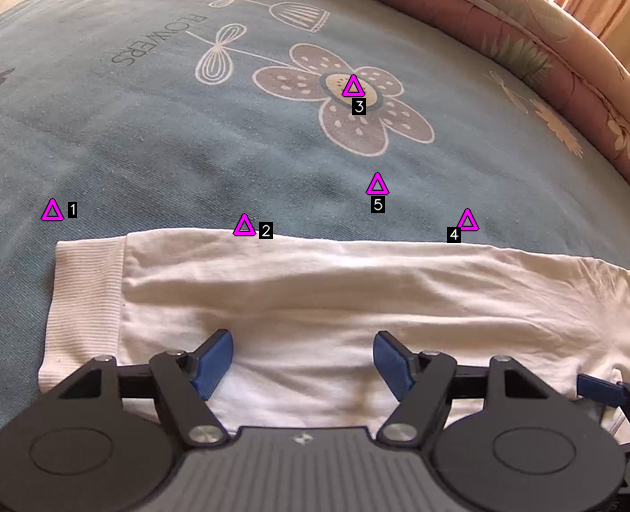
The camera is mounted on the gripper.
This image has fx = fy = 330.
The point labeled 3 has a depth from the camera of 0.29 m.
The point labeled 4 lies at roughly 0.24 m from the camera.
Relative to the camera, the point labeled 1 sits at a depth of 0.15 m.
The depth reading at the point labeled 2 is 0.19 m.
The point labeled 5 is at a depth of 0.23 m.
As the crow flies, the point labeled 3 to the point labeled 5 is 0.13 m.
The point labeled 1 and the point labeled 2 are 0.12 m apart.
